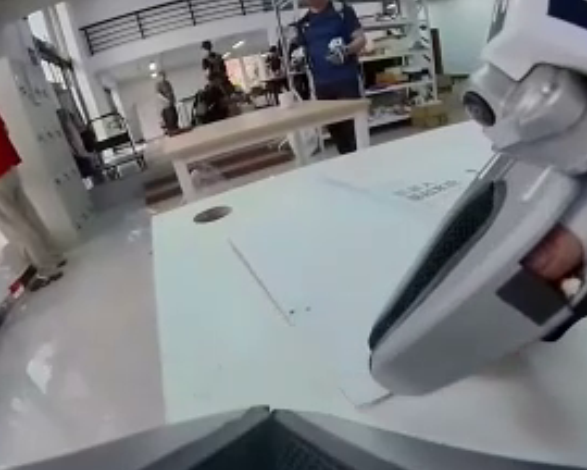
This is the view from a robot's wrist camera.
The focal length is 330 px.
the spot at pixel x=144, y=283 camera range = 1.92 meters
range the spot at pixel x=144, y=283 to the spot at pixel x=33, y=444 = 1.12 meters
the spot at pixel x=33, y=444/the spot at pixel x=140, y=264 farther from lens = the spot at pixel x=140, y=264
